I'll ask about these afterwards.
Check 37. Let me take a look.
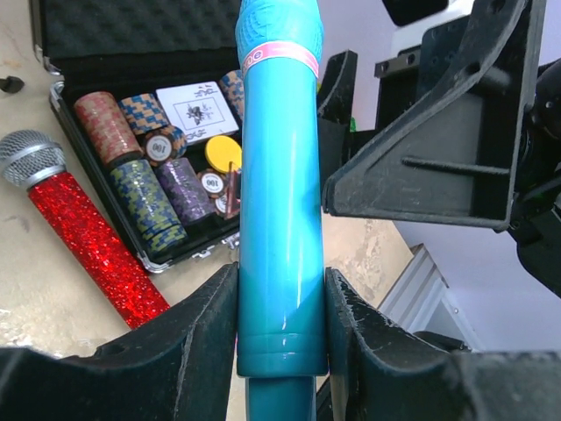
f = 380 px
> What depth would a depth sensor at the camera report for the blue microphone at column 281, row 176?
Approx. 14.3 centimeters.
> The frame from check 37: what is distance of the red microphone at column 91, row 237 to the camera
Approx. 34.0 centimeters.
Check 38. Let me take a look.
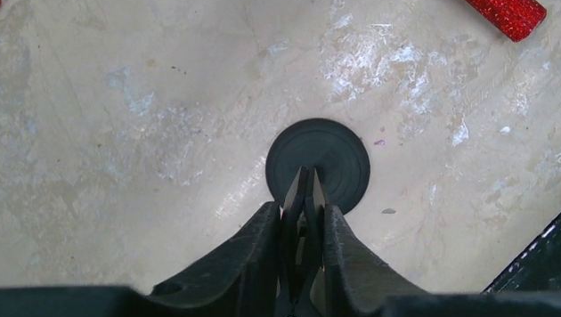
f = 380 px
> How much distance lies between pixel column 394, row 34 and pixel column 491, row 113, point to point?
Approx. 13.1 centimeters.
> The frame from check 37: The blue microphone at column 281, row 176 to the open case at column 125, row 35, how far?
Approx. 35.0 centimeters.
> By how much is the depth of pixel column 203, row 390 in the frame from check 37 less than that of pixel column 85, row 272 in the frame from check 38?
37.4 centimeters.
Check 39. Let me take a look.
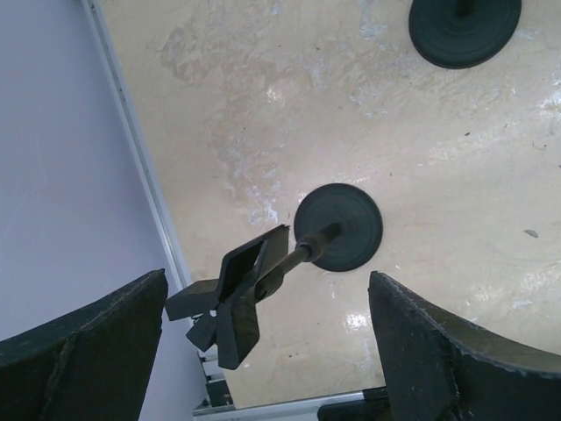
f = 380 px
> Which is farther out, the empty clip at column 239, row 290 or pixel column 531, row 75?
Pixel column 531, row 75.
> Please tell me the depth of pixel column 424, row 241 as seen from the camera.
Approx. 43.8 centimeters.
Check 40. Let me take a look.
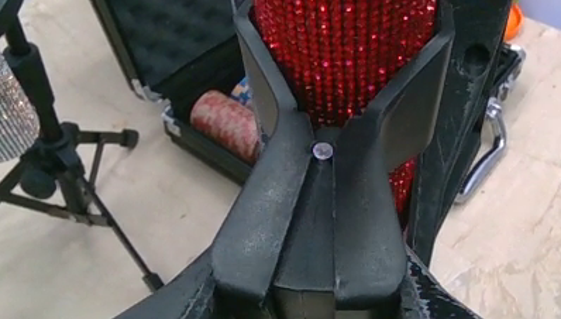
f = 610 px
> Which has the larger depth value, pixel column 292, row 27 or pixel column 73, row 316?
Pixel column 73, row 316.
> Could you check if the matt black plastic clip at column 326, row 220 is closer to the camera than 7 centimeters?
No.
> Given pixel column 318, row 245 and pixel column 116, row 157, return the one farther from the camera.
Pixel column 116, row 157.
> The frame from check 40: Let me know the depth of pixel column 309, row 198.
Approx. 11.9 centimeters.
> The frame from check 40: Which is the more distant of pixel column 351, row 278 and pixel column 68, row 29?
Pixel column 68, row 29.
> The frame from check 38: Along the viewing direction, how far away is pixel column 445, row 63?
Approx. 37.3 centimeters.
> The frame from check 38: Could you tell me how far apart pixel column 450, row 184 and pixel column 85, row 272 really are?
Approx. 41.9 centimeters.
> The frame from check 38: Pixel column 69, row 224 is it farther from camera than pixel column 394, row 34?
Yes.
